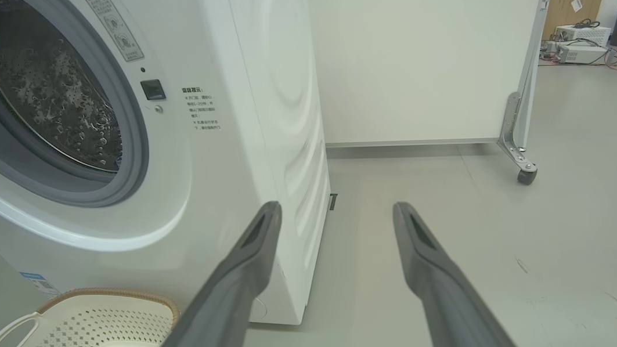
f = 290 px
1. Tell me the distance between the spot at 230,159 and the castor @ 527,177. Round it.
92 cm.
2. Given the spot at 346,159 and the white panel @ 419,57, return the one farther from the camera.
The spot at 346,159.
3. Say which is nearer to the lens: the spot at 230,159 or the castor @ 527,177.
The spot at 230,159.
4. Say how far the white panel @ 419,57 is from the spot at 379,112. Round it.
21 cm.
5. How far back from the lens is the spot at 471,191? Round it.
88 cm.
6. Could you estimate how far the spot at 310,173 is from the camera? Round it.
65 cm.
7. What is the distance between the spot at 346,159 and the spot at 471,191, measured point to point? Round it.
50 cm.
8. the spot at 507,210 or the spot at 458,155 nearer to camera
The spot at 507,210.
